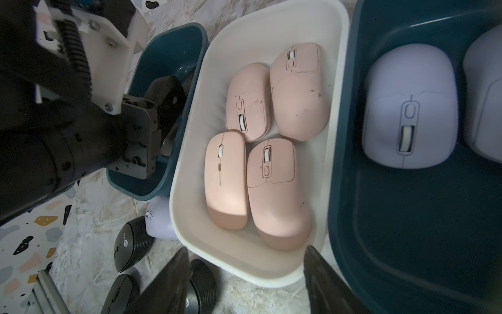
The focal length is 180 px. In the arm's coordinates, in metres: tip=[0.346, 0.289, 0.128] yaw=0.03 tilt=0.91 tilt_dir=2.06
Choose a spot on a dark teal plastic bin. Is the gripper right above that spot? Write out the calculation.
Dark teal plastic bin: at (415, 224)
Spot straight below the gripper: (293, 241)
Error right in the image ≈ 0.095 m
Error up in the image ≈ 0.015 m
Image right, in the arm's axes = (cos(yaw), sin(yaw)) = (cos(0.03), sin(0.03)) = (1.000, 0.030)
Image up, in the arm's axes = (-sin(yaw), cos(yaw)) = (-0.030, 1.000)
Move = error right × image right + error up × image up = 0.095 × (1.000, 0.030) + 0.015 × (-0.030, 1.000) = (0.095, 0.018) m
Target = tip + move = (0.346, 0.289) + (0.095, 0.018) = (0.441, 0.307) m
Length of the move = √(0.095² + 0.018²) = 0.097 m
Lined up (within 0.02 m)? 0.097 ≥ 0.02, so no
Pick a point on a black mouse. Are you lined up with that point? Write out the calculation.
Black mouse: at (124, 290)
Spot straight below the gripper: (293, 241)
Error right in the image ≈ -0.270 m
Error up in the image ≈ -0.080 m
Image right, in the arm's axes = (cos(yaw), sin(yaw)) = (cos(0.03), sin(0.03)) = (1.000, 0.030)
Image up, in the arm's axes = (-sin(yaw), cos(yaw)) = (-0.030, 1.000)
Move = error right × image right + error up × image up = -0.270 × (1.000, 0.030) + (-0.080) × (-0.030, 1.000) = (-0.268, -0.088) m
Target = tip + move = (0.346, 0.289) + (-0.268, -0.088) = (0.078, 0.201) m
Length of the move = √((-0.268)² + (-0.088)²) = 0.282 m
Lined up (within 0.02 m)? 0.282 ≥ 0.02, so no
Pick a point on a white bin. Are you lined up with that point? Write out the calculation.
White bin: at (253, 39)
Spot straight below the gripper: (293, 241)
Error right in the image ≈ -0.024 m
Error up in the image ≈ 0.219 m
Image right, in the arm's axes = (cos(yaw), sin(yaw)) = (cos(0.03), sin(0.03)) = (1.000, 0.030)
Image up, in the arm's axes = (-sin(yaw), cos(yaw)) = (-0.030, 1.000)
Move = error right × image right + error up × image up = -0.024 × (1.000, 0.030) + 0.219 × (-0.030, 1.000) = (-0.031, 0.218) m
Target = tip + move = (0.346, 0.289) + (-0.031, 0.218) = (0.315, 0.507) m
Length of the move = √((-0.031)² + 0.218²) = 0.220 m
Lined up (within 0.02 m)? 0.220 ≥ 0.02, so no
